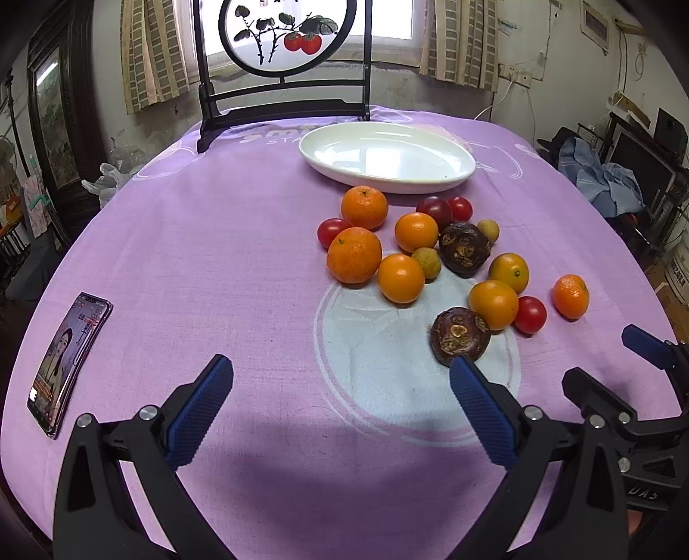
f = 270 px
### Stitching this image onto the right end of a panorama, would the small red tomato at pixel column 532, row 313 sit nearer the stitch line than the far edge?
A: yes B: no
B

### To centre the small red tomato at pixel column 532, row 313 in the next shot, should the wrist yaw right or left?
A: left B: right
B

